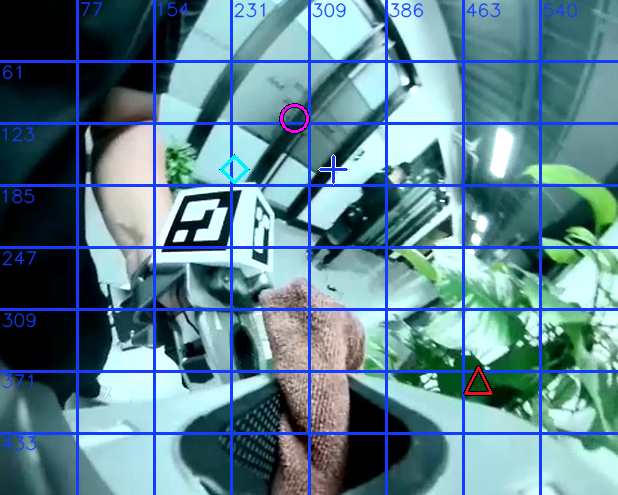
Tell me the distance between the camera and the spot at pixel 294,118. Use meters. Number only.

1.852

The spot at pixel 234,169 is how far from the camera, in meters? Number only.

1.990

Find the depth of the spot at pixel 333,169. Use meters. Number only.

2.508

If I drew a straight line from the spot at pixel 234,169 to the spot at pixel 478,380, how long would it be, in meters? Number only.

2.329

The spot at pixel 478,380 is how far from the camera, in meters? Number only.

0.223

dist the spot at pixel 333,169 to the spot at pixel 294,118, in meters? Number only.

0.858

